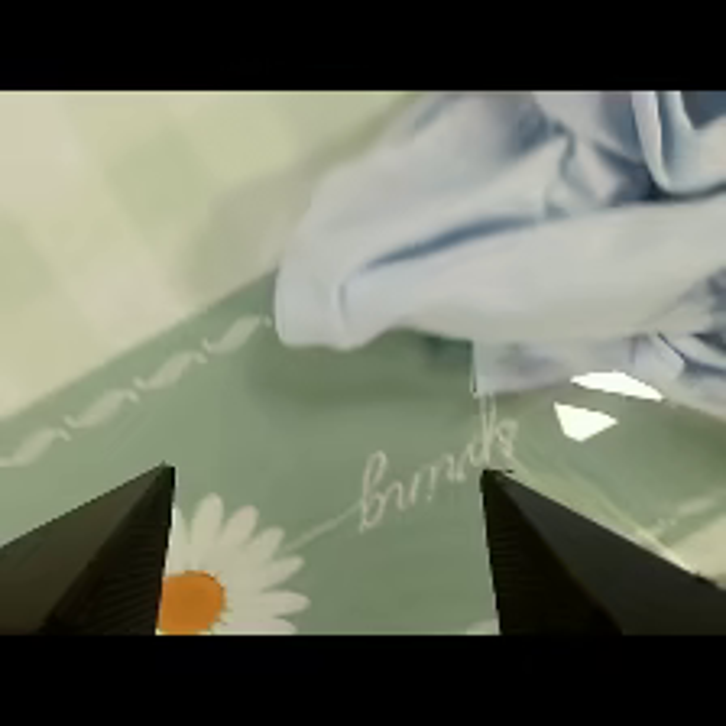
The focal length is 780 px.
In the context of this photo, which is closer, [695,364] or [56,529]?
[56,529]

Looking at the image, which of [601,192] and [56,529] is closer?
[56,529]

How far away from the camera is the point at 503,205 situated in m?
0.371

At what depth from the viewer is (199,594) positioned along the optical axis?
38.9 cm

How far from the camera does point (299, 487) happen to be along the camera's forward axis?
1.266ft

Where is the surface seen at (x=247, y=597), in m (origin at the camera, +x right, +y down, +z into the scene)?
(-0.046, 0.114, 0.397)

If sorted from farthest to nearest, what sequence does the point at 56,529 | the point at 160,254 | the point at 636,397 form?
the point at 636,397
the point at 160,254
the point at 56,529

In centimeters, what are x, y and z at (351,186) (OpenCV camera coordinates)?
(0.6, -8.6, 35.2)

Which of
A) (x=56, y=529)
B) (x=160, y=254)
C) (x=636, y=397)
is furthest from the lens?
(x=636, y=397)

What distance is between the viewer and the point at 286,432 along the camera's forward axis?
0.376 meters

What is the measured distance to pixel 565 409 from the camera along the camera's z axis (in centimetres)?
41.0

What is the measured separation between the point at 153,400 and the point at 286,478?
2.97 inches

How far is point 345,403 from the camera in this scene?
379 millimetres

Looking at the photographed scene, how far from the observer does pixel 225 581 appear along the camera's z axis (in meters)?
0.391

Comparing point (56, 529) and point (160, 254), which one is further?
point (160, 254)

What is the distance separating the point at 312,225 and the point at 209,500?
0.460ft

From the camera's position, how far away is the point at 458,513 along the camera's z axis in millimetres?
413

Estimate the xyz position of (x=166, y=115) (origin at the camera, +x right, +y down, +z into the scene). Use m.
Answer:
(-0.072, -0.110, 0.329)

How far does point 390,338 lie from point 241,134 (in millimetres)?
116

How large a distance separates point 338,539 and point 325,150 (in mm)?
192

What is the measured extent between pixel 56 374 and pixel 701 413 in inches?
13.27

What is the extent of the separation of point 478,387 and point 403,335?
0.050 m

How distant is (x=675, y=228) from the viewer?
387 millimetres
